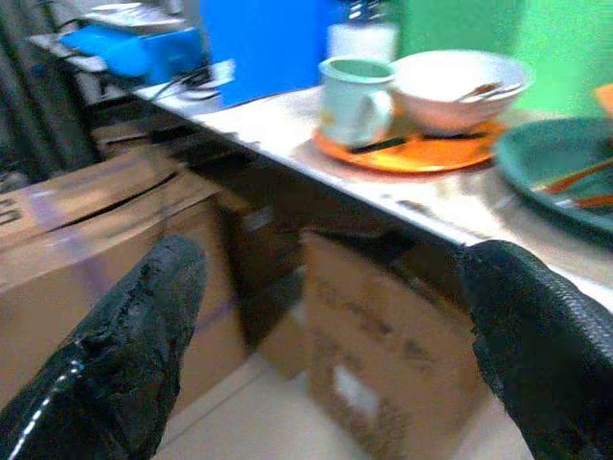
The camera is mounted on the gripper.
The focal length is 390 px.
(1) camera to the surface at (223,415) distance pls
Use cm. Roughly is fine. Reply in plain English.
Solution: The camera is 88cm from the surface at (223,415).
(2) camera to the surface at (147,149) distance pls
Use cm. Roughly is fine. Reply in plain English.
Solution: The camera is 92cm from the surface at (147,149).
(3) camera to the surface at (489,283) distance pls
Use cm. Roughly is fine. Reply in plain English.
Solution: The camera is 9cm from the surface at (489,283).
